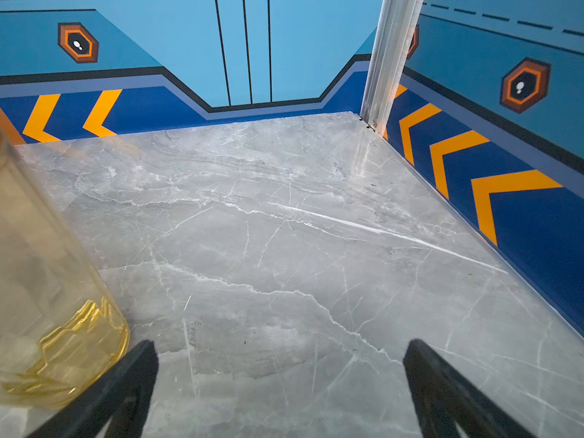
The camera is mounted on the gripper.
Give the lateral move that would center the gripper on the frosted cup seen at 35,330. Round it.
11 centimetres left
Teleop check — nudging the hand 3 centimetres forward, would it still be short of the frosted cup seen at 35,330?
no
